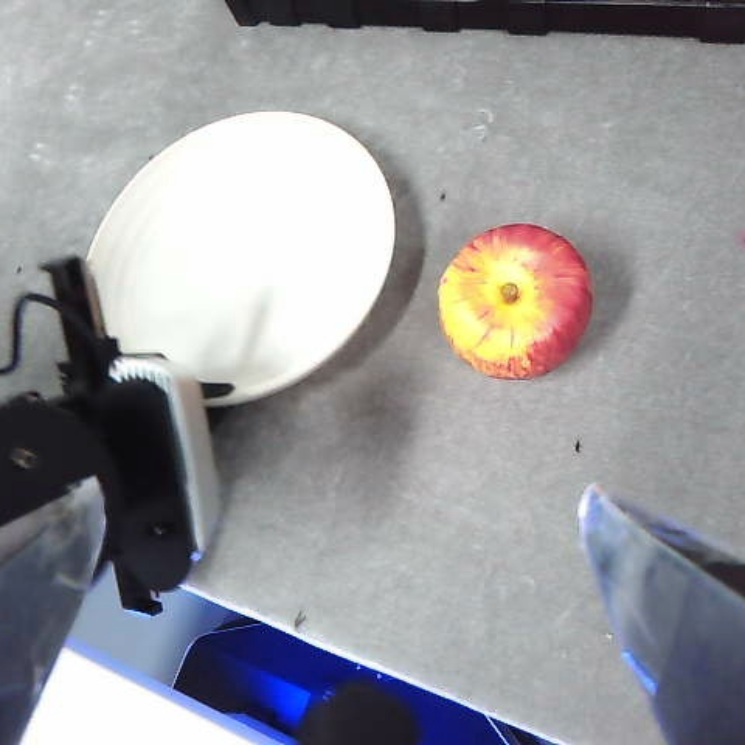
How far must the arm move sideways so the gripper is aligned with the plate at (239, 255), in centimetres?
6.7 cm to the left
In image terms, is the apple left of the end effector?
no
would 17 cm of forward travel leave the gripper short of the plate
yes
Question for the scene: gripper goes 7.6 cm ahead in its facing direction — is the apple still beyond it?
yes
